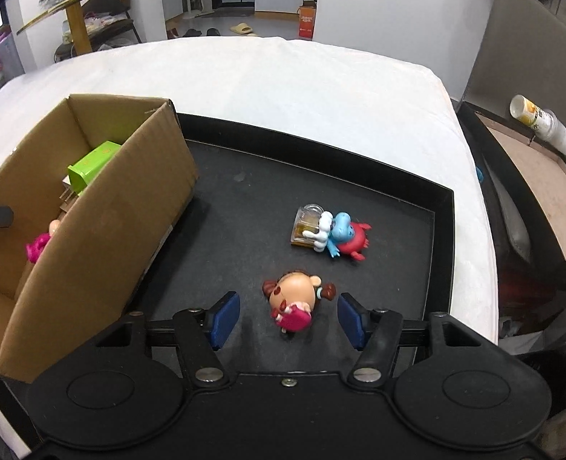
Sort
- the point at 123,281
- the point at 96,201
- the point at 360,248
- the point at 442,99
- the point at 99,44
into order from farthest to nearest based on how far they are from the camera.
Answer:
the point at 99,44, the point at 442,99, the point at 360,248, the point at 123,281, the point at 96,201

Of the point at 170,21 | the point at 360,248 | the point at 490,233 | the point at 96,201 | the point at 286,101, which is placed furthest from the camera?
the point at 170,21

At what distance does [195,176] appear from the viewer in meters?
0.201

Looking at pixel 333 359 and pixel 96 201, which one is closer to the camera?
pixel 96 201

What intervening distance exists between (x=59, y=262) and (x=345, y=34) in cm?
154.1

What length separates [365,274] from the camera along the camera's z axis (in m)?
0.199

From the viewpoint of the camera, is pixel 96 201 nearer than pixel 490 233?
Yes

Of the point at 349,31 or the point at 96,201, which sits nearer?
the point at 96,201

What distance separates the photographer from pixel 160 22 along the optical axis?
4.424ft

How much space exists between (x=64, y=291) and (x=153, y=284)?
9.0 cm

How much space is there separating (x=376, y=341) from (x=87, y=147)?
0.315 m

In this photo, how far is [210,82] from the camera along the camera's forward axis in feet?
1.226

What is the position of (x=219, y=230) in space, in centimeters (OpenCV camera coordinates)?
(-5.2, 0.0, 21.8)

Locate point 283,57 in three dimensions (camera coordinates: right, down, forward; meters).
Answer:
(-0.001, -0.319, 0.427)

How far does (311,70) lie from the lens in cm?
39.6

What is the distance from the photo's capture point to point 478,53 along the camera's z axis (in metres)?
0.390

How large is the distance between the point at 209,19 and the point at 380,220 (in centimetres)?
290.5

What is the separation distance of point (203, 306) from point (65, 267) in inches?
4.09

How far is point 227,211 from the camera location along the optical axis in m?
0.227

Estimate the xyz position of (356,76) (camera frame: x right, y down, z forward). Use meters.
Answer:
(0.121, -0.258, 0.389)

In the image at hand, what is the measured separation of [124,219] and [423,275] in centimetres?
22.1

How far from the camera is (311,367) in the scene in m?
0.165

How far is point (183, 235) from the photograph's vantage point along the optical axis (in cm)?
21.5
